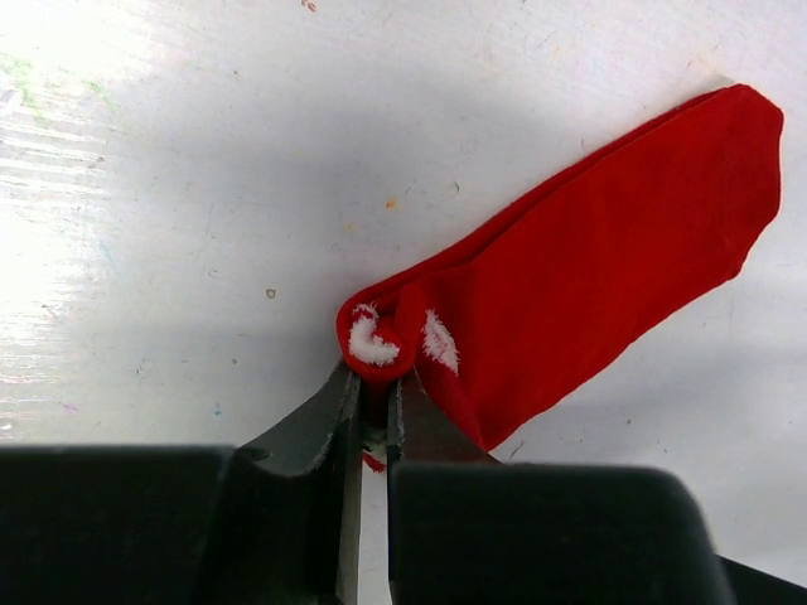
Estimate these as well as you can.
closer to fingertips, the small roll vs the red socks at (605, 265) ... The small roll
